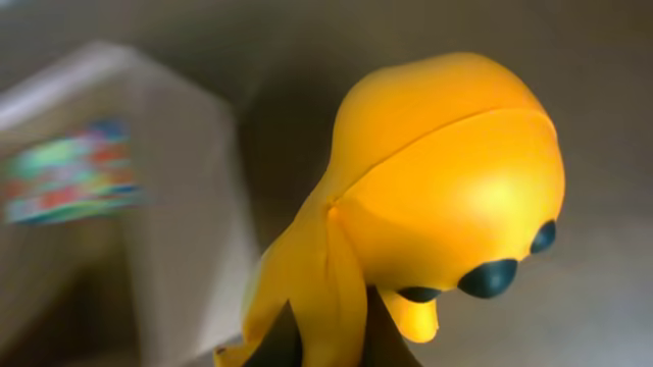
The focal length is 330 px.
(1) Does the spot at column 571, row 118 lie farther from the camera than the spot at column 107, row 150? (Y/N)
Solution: N
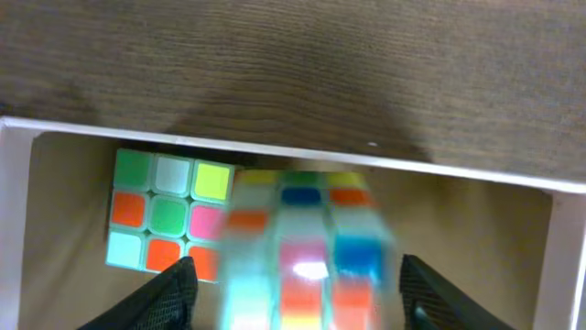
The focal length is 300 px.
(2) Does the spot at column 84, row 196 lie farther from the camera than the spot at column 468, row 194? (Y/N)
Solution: N
